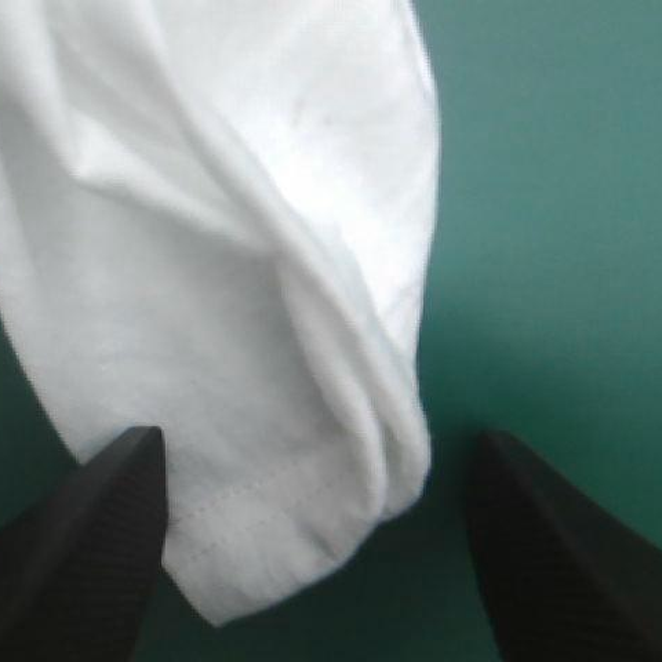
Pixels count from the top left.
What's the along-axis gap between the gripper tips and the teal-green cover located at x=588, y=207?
10 mm
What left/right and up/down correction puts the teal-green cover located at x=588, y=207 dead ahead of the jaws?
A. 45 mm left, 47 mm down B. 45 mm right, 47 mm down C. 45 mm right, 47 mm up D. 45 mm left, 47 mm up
C
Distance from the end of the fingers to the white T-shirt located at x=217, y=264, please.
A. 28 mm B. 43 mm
B
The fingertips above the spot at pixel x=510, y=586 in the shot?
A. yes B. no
A
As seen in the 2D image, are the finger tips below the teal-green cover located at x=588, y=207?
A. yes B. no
A
